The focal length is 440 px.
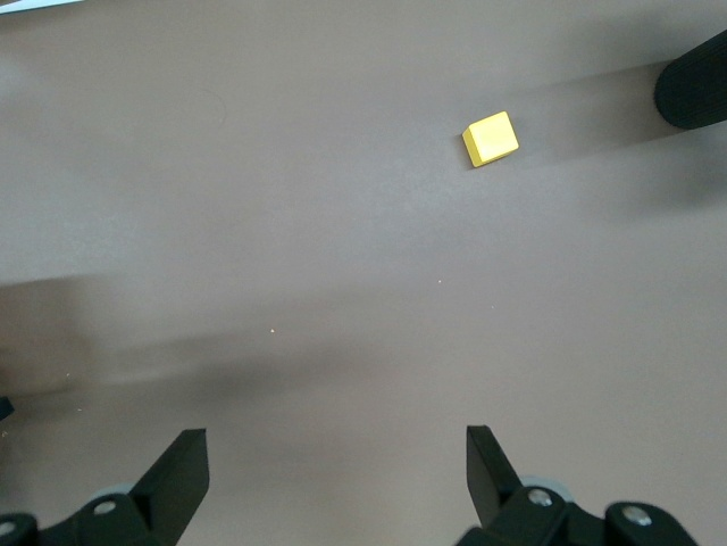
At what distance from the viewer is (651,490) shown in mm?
636

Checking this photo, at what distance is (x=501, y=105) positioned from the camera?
0.588m

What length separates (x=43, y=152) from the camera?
24.00 inches

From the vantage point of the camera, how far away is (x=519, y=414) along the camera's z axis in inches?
24.80

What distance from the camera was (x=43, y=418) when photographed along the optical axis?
65.0cm

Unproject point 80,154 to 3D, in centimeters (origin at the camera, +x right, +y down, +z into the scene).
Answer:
(-40.0, -16.9, 60.8)

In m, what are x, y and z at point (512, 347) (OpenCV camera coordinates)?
(0.207, 0.103, 0.620)

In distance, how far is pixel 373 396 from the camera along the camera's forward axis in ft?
2.077

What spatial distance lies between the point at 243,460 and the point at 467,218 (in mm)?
478

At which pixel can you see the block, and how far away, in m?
[490,138], 0.549 m

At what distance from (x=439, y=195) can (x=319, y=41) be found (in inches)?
10.24

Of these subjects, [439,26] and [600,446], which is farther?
[600,446]

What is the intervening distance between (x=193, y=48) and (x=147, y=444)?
0.570 meters

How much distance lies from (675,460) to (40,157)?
3.290 feet

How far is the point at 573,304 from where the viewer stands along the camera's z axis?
61.1 cm

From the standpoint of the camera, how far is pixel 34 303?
63.2 cm

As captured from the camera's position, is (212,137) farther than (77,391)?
No
